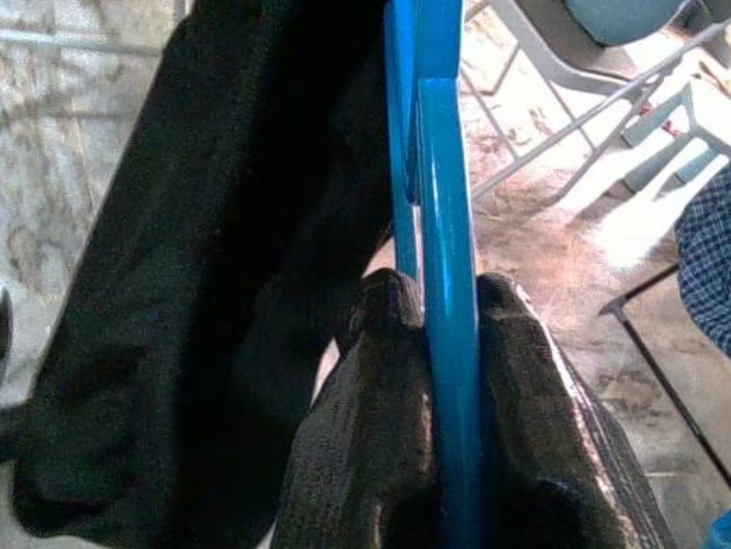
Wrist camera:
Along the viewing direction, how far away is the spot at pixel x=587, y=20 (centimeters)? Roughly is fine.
approx. 110 cm
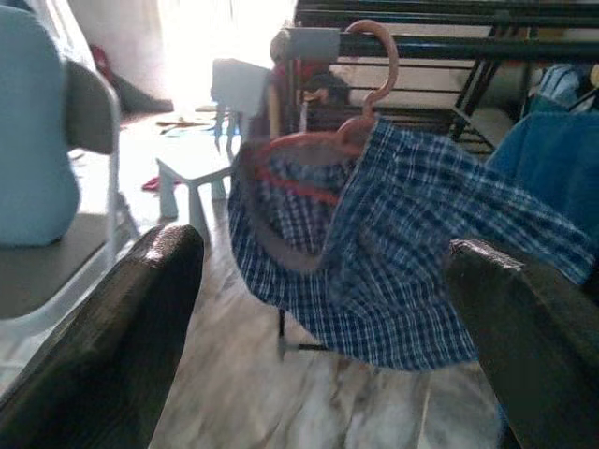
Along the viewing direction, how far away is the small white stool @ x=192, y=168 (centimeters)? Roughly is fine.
approx. 119 cm
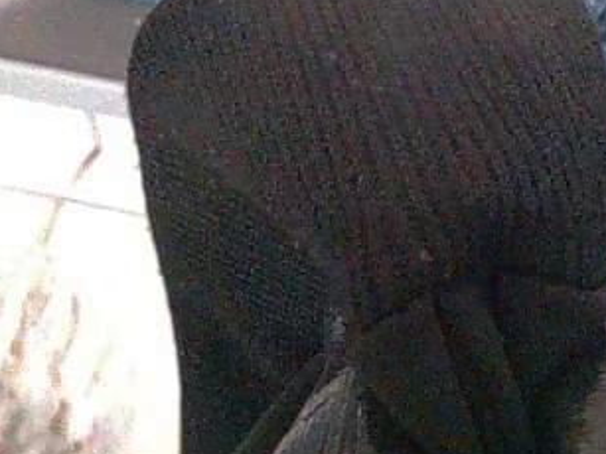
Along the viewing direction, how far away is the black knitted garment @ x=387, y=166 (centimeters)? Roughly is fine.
approx. 7 cm
